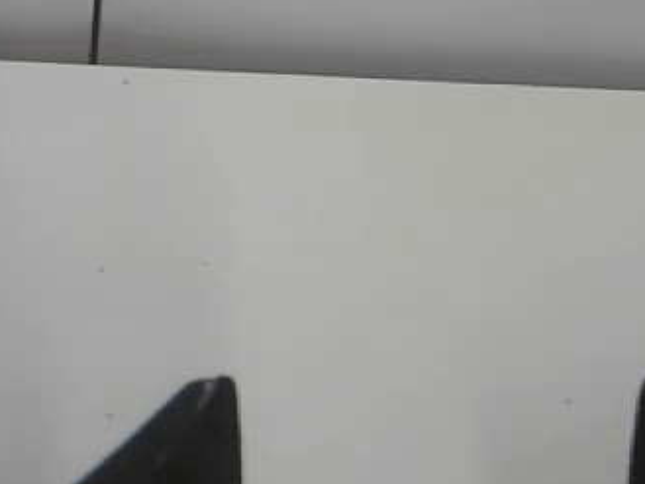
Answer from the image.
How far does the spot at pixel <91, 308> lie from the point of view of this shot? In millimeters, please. About 254 millimeters.
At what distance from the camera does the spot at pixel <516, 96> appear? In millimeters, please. About 343 millimeters.
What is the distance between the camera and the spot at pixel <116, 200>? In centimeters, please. About 27.3 centimeters.
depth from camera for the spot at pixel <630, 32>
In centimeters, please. About 35.5 centimeters.
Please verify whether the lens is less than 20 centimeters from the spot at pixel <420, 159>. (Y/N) N.
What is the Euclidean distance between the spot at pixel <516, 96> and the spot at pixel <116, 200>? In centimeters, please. About 15.0 centimeters.
